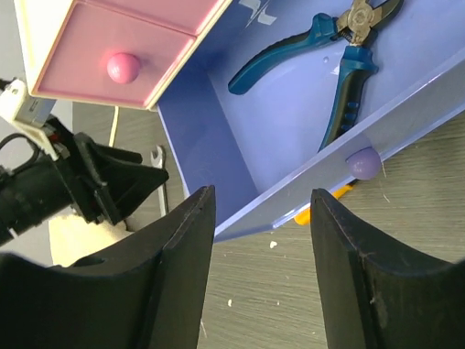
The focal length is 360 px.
Q: gripper aperture needed for the drawer @ (98, 34)? I need it in millimetres. A rough figure will do.
A: ~71mm.
